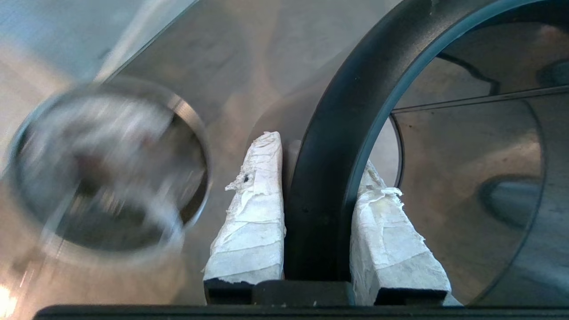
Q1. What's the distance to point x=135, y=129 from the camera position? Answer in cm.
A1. Somewhere near 32.4 centimeters.

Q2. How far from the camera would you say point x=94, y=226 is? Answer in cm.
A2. Approximately 31.5 centimeters.

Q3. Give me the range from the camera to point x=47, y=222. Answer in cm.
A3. 29.7 centimeters from the camera.

